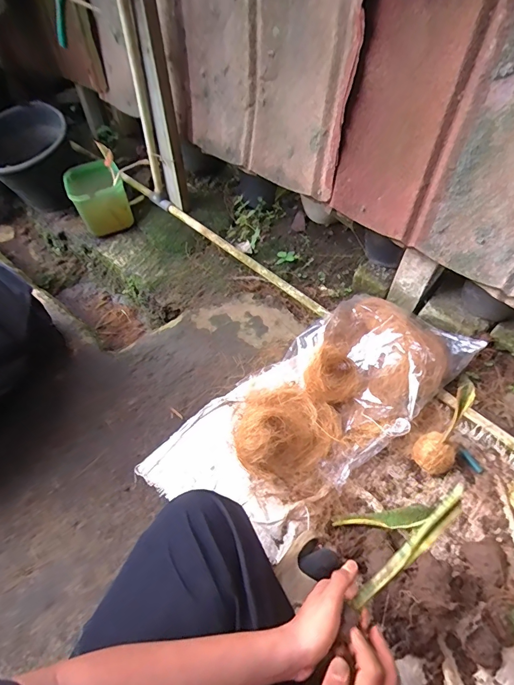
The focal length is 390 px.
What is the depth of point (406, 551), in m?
0.464
